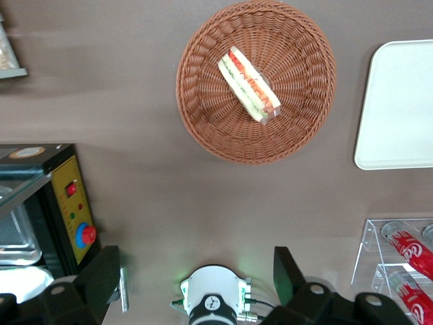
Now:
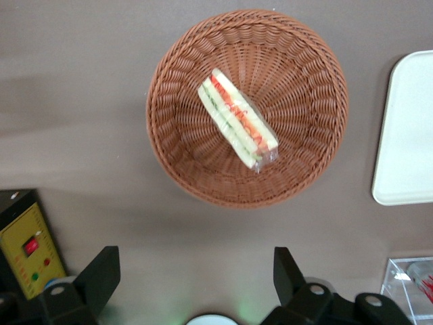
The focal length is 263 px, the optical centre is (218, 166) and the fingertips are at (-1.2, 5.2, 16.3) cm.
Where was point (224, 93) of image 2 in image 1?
[240, 65]
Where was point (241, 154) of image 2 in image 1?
[252, 110]
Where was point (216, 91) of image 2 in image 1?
[233, 64]
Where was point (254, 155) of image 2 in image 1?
[262, 111]
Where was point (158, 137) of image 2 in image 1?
[184, 99]
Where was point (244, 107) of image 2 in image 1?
[255, 76]
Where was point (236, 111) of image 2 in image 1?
[249, 79]
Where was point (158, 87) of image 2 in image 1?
[188, 58]
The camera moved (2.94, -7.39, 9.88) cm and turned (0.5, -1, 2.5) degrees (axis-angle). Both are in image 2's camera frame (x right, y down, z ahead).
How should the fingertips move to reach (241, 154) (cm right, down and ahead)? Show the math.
In image 1: (252, 110)
Lens distortion: small
With the camera's turn undone = (252, 110) rotated by (-0.5, 1, -2.5) degrees = (254, 111)
Shift in y = 111 − 154 = -43 px
Pixels from centre = 111 − 166 = -55 px
Depth = (focal length × move down − pixels from centre × move ahead) / shift = (263 × (-7.39) − (-55) × 9.88) / (-43) = (-1943.57 − (-543.4)) / (-43) = -1400.17 / (-43) = 32.6 cm
Right of the camera = (x − centre x) × depth / focal length = (241 − 218) × 32.6 / 263 = 2.9 cm
Down from the camera = (y − centre y) × depth / focal length = (154 − 166) × 32.6 / 263 = -1.5 cm
Offset = (right, down, depth) − fingertips = (2.9, -1.5, 32.6) − (-1.2, 5.2, 16.3) = (4.1, -6.7, 16.3) cm
Is that point where the fingertips would close? no
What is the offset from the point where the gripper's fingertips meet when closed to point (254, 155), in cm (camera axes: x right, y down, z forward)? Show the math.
In image 1: (262, 111)
Lens distortion: small
With the camera's turn undone = (262, 111) rotated by (-0.5, 1, -2.5) degrees = (264, 111)
Shift in y = 111 − 155 = -44 px
Pixels from centre = 111 − 166 = -55 px
Depth = (focal length × move down − pixels from centre × move ahead) / shift = (263 × (-7.39) − (-55) × 9.88) / (-44) = (-1943.57 − (-543.4)) / (-44) = -1400.17 / (-44) = 31.8 cm
Right of the camera = (x − centre x) × depth / focal length = (254 − 218) × 31.8 / 263 = 4.4 cm
Down from the camera = (y − centre y) × depth / focal length = (155 − 166) × 31.8 / 263 = -1.3 cm
Offset = (right, down, depth) − fingertips = (4.4, -1.3, 31.8) − (-1.2, 5.2, 16.3) = (5.6, -6.5, 15.5) cm
Is that point where the fingertips would close? no
